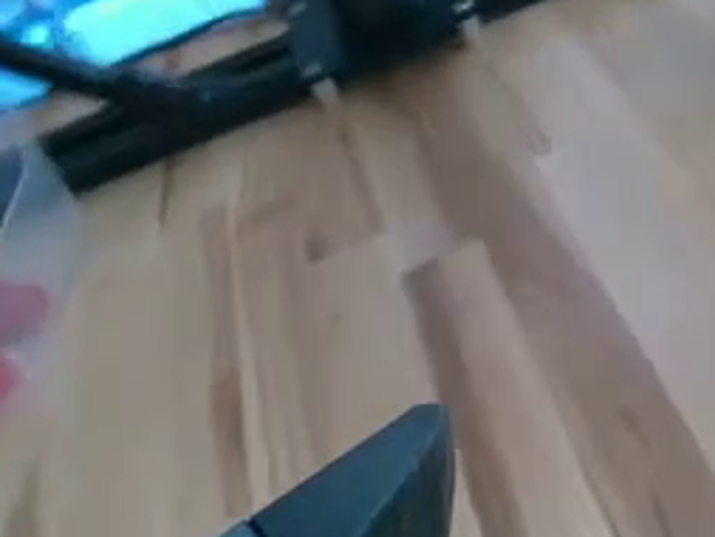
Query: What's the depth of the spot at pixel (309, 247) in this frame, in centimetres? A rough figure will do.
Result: 53 centimetres
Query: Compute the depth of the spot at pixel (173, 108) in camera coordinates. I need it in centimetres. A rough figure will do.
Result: 65 centimetres
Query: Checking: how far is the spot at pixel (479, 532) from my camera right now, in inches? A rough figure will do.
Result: 13 inches
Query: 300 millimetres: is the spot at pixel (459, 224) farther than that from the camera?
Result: yes
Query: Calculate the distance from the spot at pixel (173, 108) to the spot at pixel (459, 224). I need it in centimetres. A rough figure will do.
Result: 25 centimetres
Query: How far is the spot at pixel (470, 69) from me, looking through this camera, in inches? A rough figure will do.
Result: 24 inches
